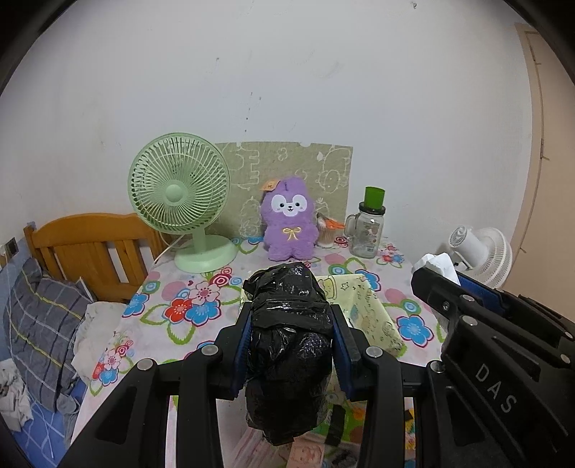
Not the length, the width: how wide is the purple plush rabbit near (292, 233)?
12 cm

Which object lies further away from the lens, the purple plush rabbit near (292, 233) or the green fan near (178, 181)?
The purple plush rabbit

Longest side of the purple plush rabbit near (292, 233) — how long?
21 cm

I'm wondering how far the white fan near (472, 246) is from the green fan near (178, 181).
86 cm

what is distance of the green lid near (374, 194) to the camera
51 cm

